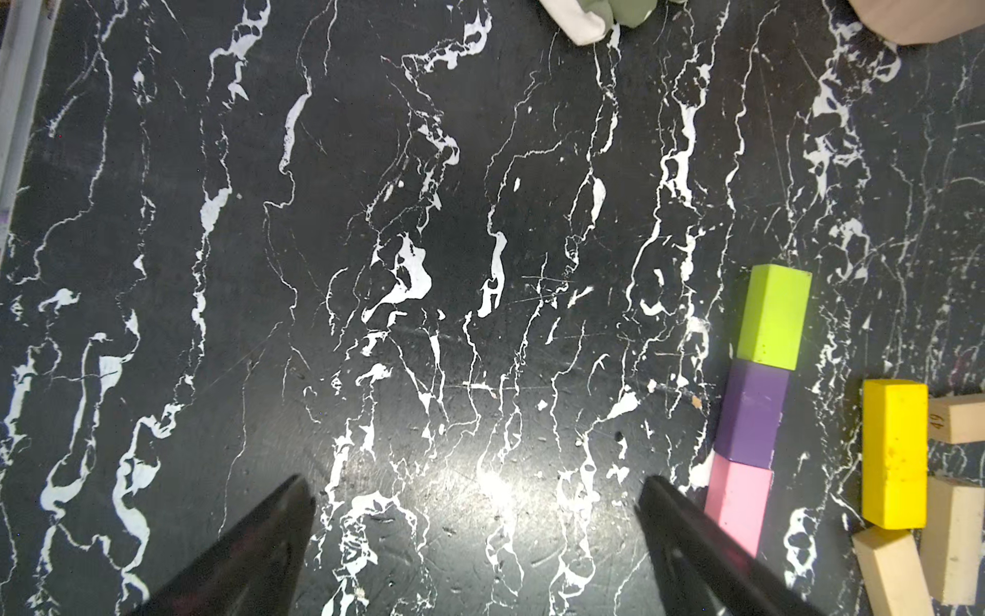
How far is the lime green block located at (x=777, y=285) from the end effector fingertips?
=> My estimate: 23.5 cm.
how much left or right till im lined up with the pink block located at (x=740, y=484)
=> Just about 16.5 cm to the right.
Which way, and how far, should the hand shift sideways to be centered on the tan block located at (x=887, y=555)?
=> Estimate: 26.6 cm to the right.
How far does the TCP still need to travel forward to reach the level of the yellow block located at (x=884, y=458)?
=> 9.7 cm from the fingertips.
Per the end effector's camera, does it need to go up or down to point at the tan block located at (x=887, y=555)?
=> Down, in its own frame.
Do you know how far the fingertips are from the purple block located at (x=757, y=383)?
=> Distance is 21.5 cm.
Gripper needs to go left or right to reach the yellow block located at (x=884, y=458)?
=> right
